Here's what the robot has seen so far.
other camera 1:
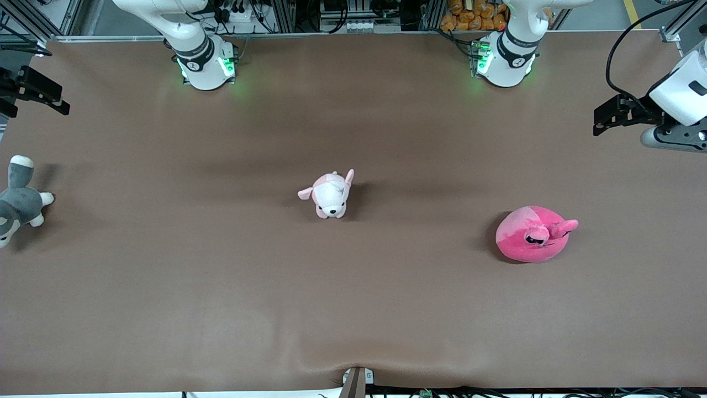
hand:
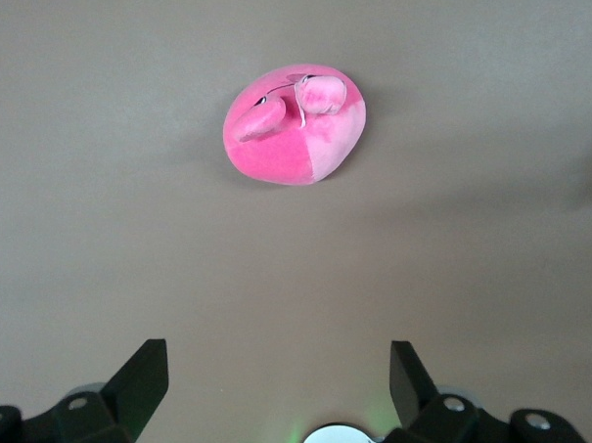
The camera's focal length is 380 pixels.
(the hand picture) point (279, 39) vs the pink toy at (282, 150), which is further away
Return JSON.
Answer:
{"result": "point (279, 39)"}
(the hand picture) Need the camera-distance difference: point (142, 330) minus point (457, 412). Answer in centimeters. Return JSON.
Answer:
{"result_cm": 53.7}
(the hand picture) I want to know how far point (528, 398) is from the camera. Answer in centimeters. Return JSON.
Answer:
{"result_cm": 61.3}
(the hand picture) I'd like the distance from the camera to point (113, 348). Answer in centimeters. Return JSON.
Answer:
{"result_cm": 65.1}
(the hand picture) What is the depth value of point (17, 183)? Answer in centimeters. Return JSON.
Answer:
{"result_cm": 58.7}
